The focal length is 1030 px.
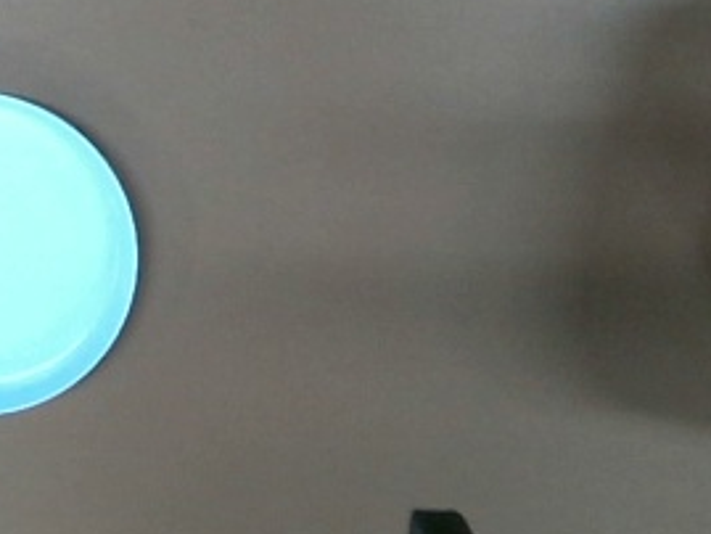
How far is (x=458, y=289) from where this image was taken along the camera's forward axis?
2.038 feet

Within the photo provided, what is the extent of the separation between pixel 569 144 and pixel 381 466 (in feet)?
0.719

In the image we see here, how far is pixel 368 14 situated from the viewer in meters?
0.575

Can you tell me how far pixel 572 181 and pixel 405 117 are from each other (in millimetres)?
104

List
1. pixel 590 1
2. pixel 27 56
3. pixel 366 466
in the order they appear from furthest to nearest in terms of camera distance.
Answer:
pixel 366 466 → pixel 590 1 → pixel 27 56

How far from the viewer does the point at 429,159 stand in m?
0.601

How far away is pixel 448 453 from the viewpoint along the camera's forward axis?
2.110 ft

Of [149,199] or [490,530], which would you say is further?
[490,530]

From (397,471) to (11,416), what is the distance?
0.233 meters

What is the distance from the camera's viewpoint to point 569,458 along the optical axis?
65.7cm

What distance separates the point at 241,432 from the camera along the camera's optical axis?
2.026 feet

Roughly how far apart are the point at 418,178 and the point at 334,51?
0.289ft

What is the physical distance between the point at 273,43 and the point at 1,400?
25.7cm

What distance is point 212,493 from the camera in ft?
2.044

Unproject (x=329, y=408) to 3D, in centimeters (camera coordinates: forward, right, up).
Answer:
(62.4, -1.8, -8.3)

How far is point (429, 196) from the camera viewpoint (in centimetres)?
60.5

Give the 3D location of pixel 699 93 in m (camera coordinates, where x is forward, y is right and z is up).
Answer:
(0.619, 0.192, 0.100)

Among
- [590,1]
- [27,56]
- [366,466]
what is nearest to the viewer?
[27,56]

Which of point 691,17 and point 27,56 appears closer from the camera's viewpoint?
point 27,56

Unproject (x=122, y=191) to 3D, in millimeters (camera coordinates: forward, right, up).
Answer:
(555, -129, 41)

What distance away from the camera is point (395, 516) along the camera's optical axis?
647mm

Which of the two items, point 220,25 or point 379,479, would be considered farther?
point 379,479

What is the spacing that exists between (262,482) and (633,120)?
0.989 ft
